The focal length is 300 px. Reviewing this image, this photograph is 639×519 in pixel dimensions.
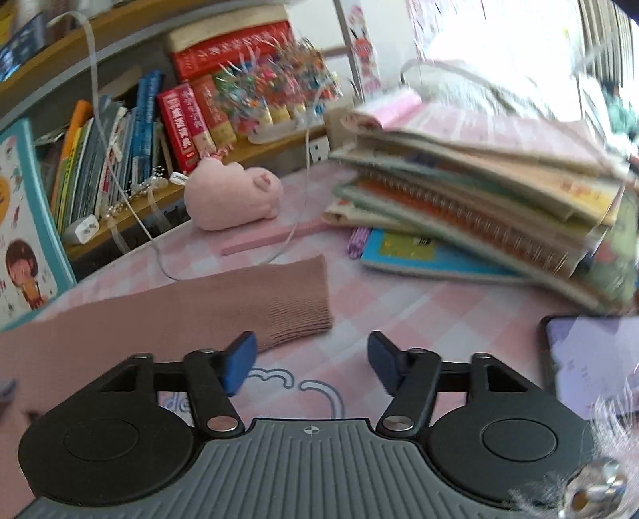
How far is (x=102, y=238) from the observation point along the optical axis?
0.35 m

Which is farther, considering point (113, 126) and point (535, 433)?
point (113, 126)

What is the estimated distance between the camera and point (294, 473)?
0.04m

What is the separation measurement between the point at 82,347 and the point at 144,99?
358 millimetres

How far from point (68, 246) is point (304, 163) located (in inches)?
15.31

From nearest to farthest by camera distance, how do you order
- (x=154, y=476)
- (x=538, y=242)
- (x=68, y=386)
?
(x=154, y=476)
(x=538, y=242)
(x=68, y=386)

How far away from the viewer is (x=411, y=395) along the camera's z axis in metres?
0.07

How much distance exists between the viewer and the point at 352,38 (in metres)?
0.35

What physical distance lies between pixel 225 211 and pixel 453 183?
8.66 inches

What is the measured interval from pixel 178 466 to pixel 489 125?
0.31m

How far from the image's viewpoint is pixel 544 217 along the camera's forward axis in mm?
139

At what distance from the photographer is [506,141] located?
184 millimetres

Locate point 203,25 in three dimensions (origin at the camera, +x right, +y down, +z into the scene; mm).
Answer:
(-162, -367, 323)

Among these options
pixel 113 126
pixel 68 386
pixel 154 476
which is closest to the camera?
pixel 154 476

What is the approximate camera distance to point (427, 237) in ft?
0.74

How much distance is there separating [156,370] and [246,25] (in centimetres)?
50.0

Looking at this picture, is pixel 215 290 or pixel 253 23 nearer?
pixel 215 290

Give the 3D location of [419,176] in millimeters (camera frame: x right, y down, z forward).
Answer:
(87, -71, 218)

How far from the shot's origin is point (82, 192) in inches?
14.12

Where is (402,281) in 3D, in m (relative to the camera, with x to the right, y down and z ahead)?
(0.066, 0.011, 0.206)

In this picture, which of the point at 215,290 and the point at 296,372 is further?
the point at 215,290

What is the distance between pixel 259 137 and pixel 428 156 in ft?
1.01

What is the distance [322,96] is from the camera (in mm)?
431
